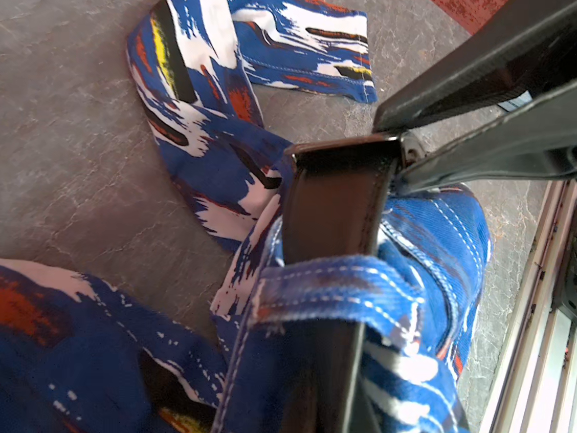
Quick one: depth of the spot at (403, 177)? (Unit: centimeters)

It's roughly 10.6 centimeters from the lens.

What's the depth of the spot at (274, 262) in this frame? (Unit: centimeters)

Somewhere near 10.5 centimeters.

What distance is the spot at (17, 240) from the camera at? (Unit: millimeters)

It's roughly 292 millimeters from the lens.

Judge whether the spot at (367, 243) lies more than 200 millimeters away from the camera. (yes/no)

no

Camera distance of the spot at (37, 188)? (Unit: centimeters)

Around 30.9 centimeters.

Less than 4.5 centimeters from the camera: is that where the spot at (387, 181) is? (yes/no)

no

